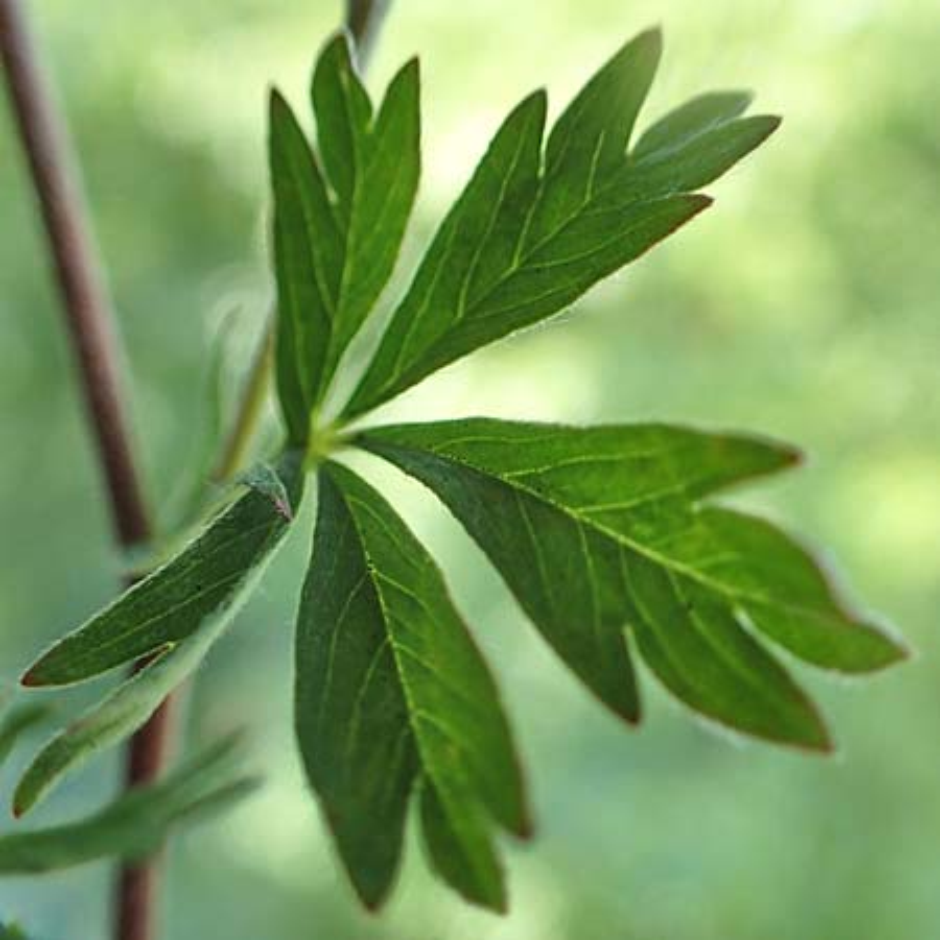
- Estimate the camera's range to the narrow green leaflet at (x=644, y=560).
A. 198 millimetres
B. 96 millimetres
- A. 198 millimetres
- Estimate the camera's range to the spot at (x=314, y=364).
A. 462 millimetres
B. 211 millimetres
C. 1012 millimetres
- B. 211 millimetres
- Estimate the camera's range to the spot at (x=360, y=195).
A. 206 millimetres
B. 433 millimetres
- A. 206 millimetres
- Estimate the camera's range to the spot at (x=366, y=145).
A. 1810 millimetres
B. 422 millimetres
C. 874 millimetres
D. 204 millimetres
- D. 204 millimetres
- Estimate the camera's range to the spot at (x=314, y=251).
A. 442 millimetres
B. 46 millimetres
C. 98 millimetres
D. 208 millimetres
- D. 208 millimetres
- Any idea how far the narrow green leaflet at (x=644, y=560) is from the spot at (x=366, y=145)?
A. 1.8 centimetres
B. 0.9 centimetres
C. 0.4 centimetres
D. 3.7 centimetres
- D. 3.7 centimetres
